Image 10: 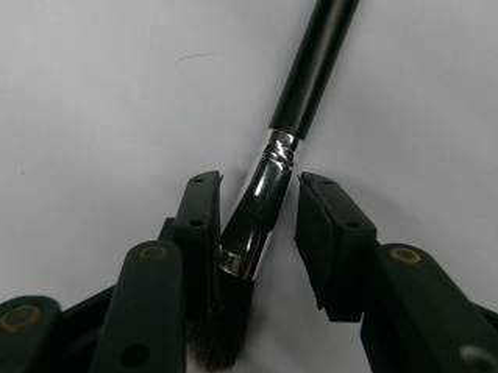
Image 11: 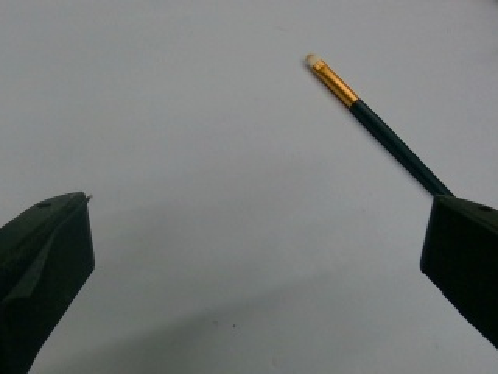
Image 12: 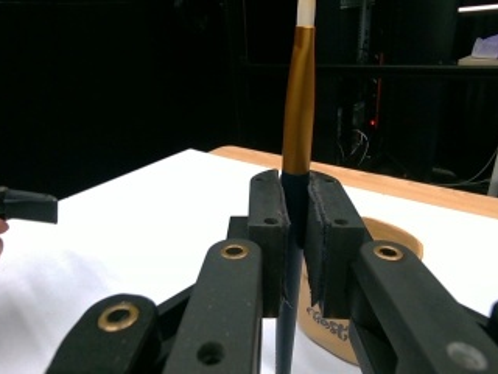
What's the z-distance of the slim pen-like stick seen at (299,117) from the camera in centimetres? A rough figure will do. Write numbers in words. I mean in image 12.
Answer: nine centimetres
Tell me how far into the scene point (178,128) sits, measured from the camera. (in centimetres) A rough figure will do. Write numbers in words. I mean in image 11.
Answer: seventeen centimetres
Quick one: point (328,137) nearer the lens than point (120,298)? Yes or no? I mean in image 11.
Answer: no
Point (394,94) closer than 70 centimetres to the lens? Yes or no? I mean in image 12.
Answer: no
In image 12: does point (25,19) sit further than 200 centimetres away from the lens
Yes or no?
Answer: no
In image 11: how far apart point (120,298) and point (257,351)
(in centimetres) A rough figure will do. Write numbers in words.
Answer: six centimetres
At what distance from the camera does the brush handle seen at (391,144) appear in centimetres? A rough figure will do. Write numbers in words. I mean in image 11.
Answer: nineteen centimetres
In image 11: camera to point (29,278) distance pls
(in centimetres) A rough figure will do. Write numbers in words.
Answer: six centimetres
